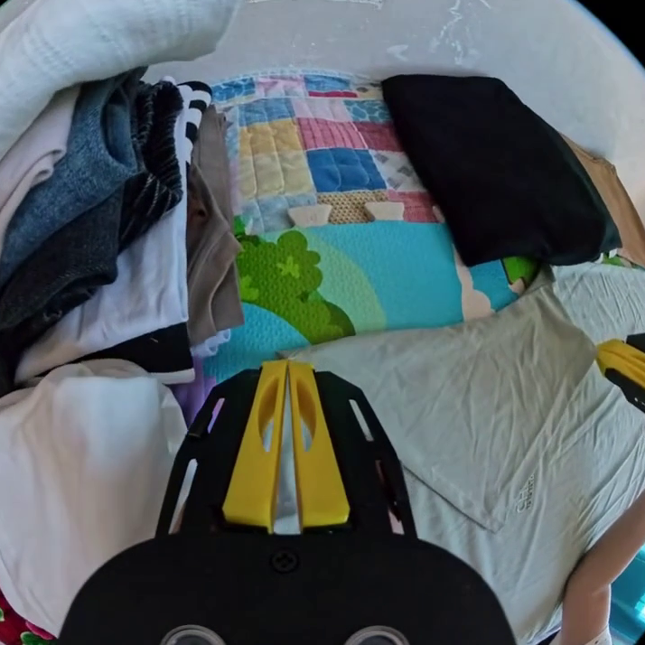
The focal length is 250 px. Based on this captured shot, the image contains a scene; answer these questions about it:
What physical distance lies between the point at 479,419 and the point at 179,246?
428 mm

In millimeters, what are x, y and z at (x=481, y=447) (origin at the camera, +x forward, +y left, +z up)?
(305, -239, -170)

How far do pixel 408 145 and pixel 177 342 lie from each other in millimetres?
524

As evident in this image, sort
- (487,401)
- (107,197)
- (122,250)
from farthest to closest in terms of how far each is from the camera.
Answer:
(487,401)
(122,250)
(107,197)

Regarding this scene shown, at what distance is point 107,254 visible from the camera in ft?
0.48

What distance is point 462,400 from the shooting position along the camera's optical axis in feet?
1.04

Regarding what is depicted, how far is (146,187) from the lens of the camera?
174 mm

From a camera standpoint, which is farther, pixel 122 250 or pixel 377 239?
pixel 377 239

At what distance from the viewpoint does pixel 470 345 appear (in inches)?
13.18

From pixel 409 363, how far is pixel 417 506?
0.20 m

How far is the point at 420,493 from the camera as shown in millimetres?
288

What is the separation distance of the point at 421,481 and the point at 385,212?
0.40 m

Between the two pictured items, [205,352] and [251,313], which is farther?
[251,313]

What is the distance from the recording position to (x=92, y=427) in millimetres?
101

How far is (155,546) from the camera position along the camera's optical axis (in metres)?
0.04

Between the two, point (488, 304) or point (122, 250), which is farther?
point (488, 304)

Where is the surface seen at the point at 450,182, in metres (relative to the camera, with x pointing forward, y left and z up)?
(0.379, -0.221, 0.243)

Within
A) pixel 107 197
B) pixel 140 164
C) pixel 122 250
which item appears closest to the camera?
pixel 107 197

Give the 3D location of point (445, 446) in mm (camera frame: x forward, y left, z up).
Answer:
(303, -175, -163)

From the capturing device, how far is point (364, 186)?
1.335 ft

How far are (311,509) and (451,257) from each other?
1.347ft

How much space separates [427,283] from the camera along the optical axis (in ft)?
1.19

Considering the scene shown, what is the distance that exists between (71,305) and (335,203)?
383 mm
